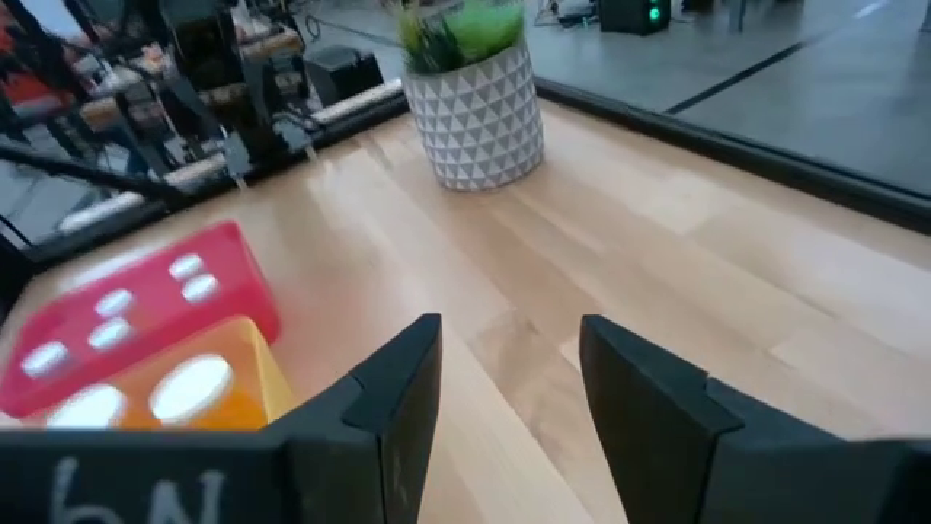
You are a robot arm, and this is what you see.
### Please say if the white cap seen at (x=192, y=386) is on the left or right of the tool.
Left

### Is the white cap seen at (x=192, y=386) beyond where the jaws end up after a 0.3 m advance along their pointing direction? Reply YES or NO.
NO

